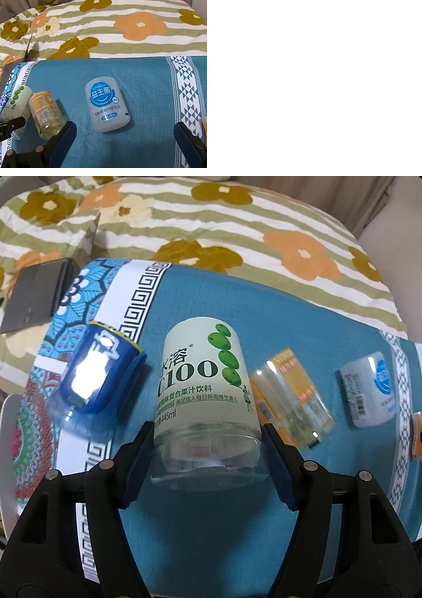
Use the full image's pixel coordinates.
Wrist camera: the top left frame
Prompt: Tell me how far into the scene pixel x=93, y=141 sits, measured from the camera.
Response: around 0.205 m

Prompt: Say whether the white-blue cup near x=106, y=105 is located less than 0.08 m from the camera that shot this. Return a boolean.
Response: false

